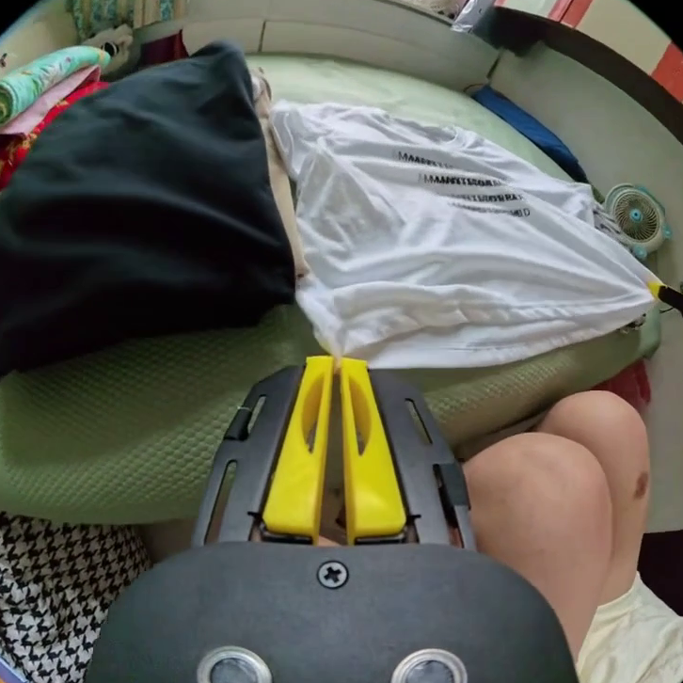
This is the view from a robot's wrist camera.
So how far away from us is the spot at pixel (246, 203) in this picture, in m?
0.176 metres.
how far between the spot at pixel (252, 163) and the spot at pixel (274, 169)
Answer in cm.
5.0 centimetres.
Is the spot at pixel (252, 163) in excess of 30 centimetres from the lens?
No.
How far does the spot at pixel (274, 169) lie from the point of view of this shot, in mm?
230 millimetres.
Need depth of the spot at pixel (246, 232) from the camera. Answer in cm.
17.3 centimetres.
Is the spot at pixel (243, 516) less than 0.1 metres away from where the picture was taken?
Yes.
